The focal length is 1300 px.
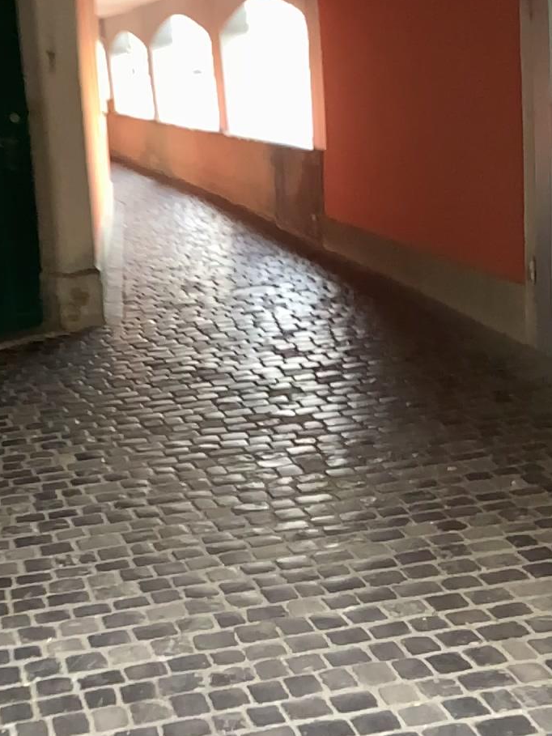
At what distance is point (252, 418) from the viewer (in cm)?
487

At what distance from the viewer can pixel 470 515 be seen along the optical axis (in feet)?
12.6

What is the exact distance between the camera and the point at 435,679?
289 cm

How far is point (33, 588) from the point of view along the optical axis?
11.4ft

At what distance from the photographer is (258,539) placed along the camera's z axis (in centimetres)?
375

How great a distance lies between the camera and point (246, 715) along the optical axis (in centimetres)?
278

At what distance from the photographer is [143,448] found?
4.60 m
